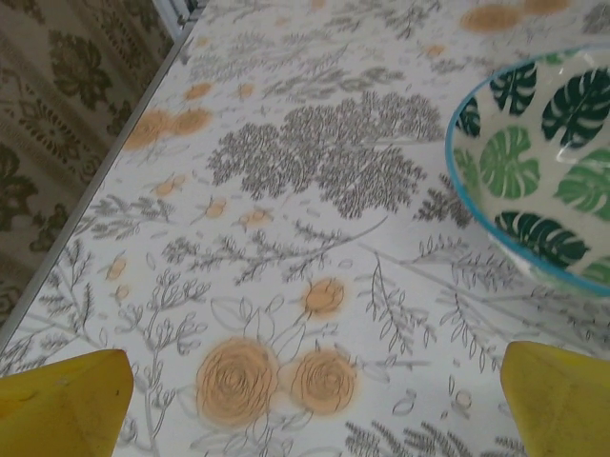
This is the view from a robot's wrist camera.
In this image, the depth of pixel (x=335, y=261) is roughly 19 centimetres.
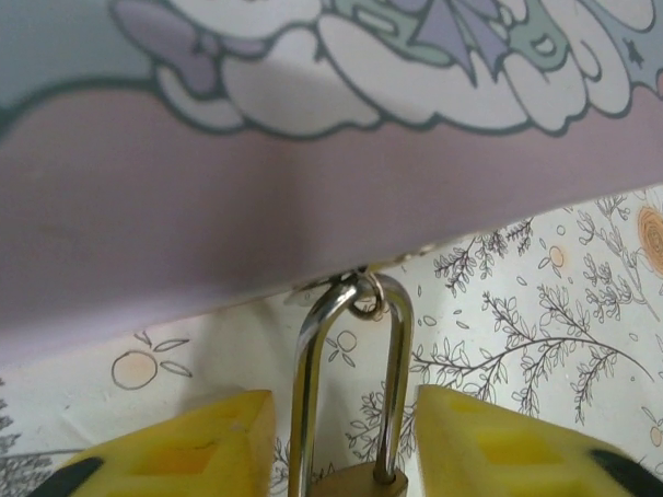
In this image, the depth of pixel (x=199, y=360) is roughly 10 centimetres.
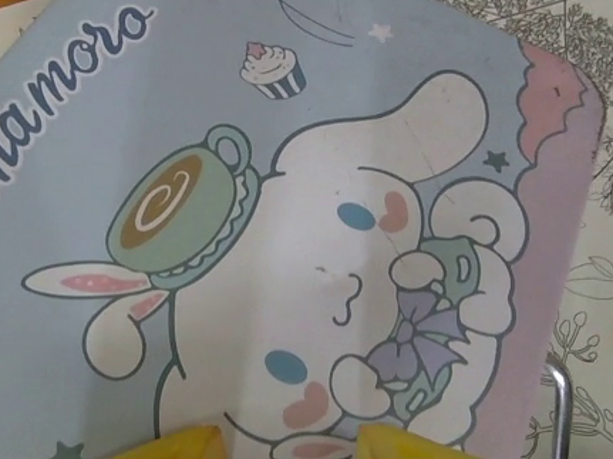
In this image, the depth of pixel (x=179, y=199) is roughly 11 centimetres.
